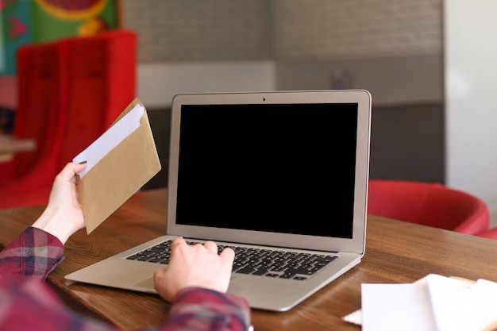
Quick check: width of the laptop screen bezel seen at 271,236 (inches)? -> 11.0 inches
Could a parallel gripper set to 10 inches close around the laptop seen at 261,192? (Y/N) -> N
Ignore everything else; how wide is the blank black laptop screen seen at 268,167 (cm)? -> 25.1 centimetres
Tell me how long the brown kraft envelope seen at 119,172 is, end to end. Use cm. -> 16.4 centimetres
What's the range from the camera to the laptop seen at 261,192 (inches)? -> 57.8 inches
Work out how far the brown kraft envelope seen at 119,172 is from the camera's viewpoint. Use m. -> 1.374 metres
